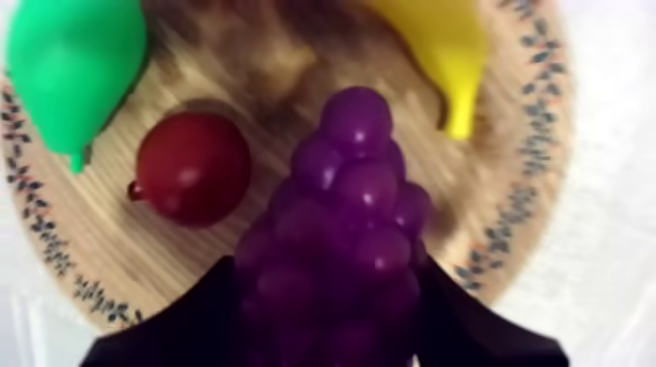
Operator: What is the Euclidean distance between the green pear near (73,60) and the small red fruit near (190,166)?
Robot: 6.2 centimetres.
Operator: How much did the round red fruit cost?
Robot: I can't tell its price from the photo.
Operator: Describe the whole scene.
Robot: A round wooden board with a leafy pattern around its rim sits on a white surface. On or above it are a purple bunch of grapes, a round red fruit, a green pear-shaped item and a yellow item that looks like a banana. Dark gripper fingers reach in from the bottom, on either side of the grapes.
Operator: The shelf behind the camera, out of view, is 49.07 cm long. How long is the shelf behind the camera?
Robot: The shelf is 49.07 cm long.
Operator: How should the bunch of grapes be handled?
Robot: Grip gently, without squeezing hard
